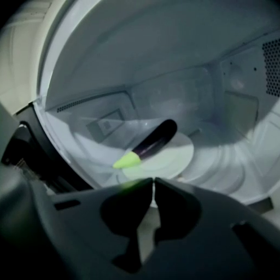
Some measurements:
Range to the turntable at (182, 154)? 0.134 m
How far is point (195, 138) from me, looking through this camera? 0.169 m
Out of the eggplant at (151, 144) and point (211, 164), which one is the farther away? The eggplant at (151, 144)
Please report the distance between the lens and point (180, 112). 0.246 m
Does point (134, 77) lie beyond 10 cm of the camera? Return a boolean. True
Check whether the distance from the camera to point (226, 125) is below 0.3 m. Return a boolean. True
